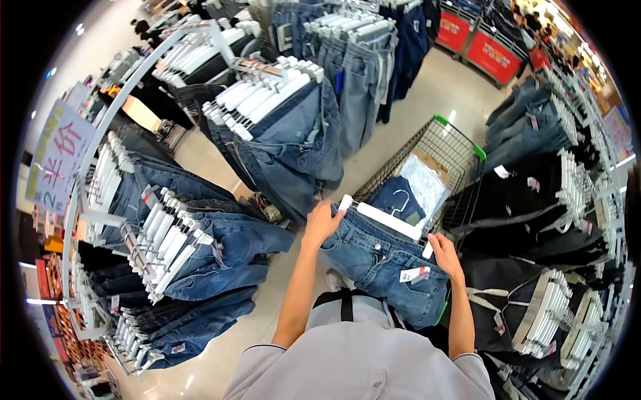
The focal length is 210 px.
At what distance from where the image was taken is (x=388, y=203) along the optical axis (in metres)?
1.05

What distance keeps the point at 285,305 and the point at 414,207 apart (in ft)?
2.76

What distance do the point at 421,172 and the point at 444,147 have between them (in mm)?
210

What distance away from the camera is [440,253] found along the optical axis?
0.47 metres

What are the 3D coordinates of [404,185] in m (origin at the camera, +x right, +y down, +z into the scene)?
(0.406, -0.152, 1.062)

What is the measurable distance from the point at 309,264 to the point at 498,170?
44.49 inches

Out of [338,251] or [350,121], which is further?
[350,121]

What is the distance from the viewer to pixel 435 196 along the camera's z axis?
108.6 cm

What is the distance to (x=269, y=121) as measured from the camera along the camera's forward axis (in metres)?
0.51

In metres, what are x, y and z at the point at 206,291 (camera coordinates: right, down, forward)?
(-0.522, 0.331, 0.701)

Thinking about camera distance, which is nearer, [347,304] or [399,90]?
[347,304]

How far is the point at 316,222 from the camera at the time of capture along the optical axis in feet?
1.69

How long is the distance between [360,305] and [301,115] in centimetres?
60.1

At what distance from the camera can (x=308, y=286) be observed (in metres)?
0.46

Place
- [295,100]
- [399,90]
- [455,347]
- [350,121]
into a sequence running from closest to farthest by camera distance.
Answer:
[455,347] → [295,100] → [350,121] → [399,90]

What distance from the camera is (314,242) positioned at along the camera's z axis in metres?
0.49

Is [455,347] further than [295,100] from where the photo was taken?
No

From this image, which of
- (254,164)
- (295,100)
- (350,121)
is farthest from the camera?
(350,121)

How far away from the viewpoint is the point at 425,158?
1121 mm

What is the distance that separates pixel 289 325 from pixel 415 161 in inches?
42.21

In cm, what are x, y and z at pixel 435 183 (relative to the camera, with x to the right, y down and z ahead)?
(62.5, -17.6, 108.7)

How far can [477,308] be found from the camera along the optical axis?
1.929ft

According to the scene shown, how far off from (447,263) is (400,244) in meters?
0.15
